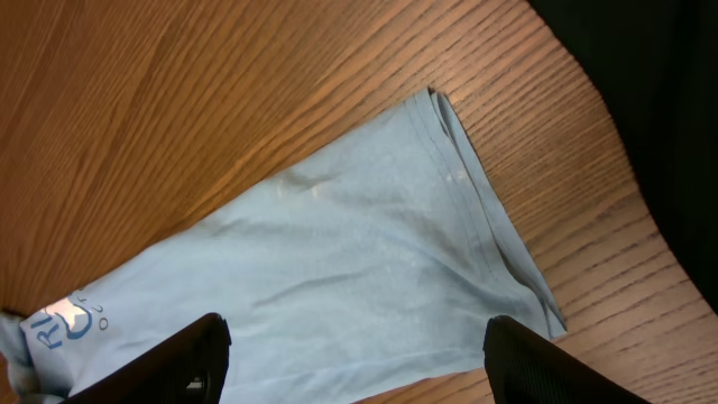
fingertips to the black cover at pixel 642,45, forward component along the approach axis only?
The black cover at pixel 642,45: 124 millimetres.
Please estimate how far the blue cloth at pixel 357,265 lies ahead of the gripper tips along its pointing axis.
Estimated 150 millimetres.
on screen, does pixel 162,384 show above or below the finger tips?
Pixel 162,384 appears below the finger tips in the picture.
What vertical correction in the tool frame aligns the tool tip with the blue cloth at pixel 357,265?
You'd move 81 millimetres down.
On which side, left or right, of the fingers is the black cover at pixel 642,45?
My answer: right.
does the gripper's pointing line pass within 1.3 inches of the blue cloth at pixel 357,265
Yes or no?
no
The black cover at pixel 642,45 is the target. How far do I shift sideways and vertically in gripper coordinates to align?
Move 141 millimetres right and 67 millimetres up.
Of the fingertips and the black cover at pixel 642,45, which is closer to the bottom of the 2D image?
The fingertips are closer to the bottom edge than the black cover at pixel 642,45.
